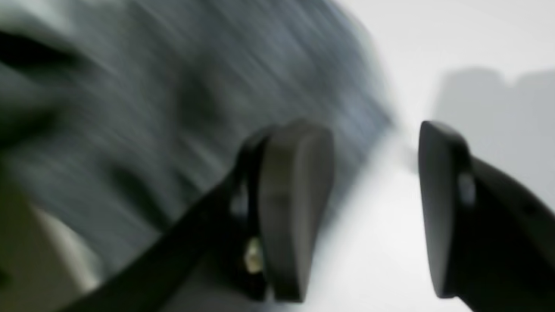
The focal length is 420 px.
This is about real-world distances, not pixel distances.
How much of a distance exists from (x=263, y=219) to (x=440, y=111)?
15.7 cm

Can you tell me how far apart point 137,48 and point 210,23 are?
4.8 centimetres

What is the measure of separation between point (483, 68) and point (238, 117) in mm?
143

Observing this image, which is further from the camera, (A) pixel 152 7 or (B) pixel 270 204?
(A) pixel 152 7

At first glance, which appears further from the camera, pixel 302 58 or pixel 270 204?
pixel 302 58

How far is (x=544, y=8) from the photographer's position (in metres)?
0.18

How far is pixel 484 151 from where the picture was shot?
0.641ft

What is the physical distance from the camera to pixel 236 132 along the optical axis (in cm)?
26.1

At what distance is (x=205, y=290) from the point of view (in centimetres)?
7.6

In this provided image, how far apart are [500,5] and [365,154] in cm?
10.5

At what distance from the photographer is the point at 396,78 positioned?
0.22 meters

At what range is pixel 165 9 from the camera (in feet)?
0.89

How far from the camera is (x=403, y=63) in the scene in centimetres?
22.0

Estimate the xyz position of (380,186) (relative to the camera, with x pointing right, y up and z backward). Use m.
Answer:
(0.057, -0.017, -0.224)

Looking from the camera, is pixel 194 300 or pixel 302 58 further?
pixel 302 58

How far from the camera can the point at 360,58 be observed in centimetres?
23.6

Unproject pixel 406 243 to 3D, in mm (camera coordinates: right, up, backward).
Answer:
(70, -47, -215)

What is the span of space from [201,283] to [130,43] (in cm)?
23.5

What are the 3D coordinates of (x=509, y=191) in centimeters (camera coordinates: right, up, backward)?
(4.6, -0.7, -7.5)

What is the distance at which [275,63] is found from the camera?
255 mm

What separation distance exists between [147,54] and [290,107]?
9.4 centimetres
